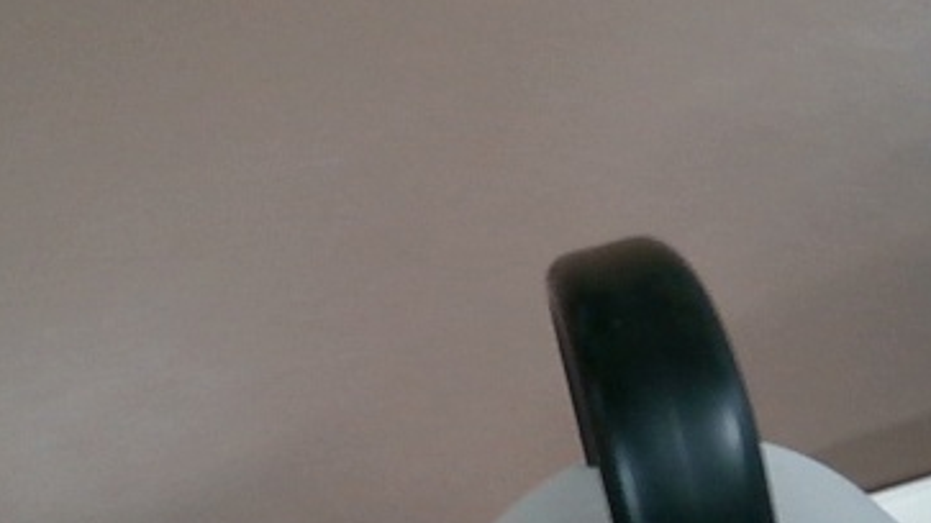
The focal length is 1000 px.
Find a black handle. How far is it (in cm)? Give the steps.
Location: (668, 426)
Opposite edges: (587, 449), (751, 407)
Apparent size = √((751 − 587)² + (449 − 407)²) = 169 px
Actual size ≈ 1.7 cm
Depth = focal length × actual size / apparent size = 1000 × 1.7 / 169 = 10.1 cm
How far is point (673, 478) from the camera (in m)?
0.10
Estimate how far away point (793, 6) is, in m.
0.36
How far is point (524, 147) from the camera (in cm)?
37.2
